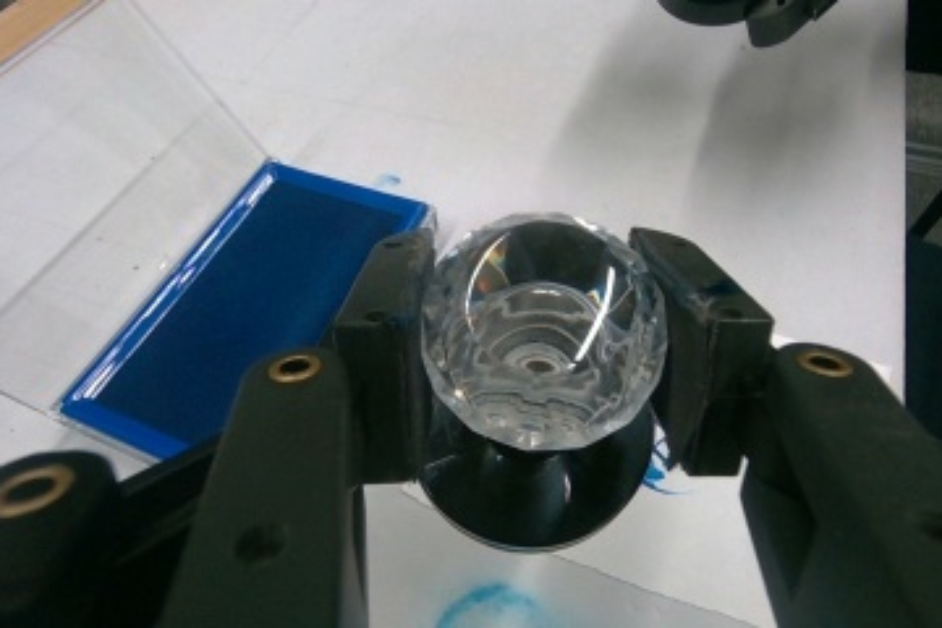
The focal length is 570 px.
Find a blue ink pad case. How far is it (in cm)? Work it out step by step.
Position in the image: (247, 302)
Opposite edges: (122, 441), (350, 186)
Size in pixels = √((350 − 122)² + (441 − 186)²) = 342 px
True size ≈ 13.2 cm
Depth = focal length × true size / size in pixels = 570 × 13.2 / 342 = 22.0 cm
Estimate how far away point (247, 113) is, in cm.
30.6
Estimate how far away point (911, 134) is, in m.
1.162
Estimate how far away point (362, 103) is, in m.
0.305
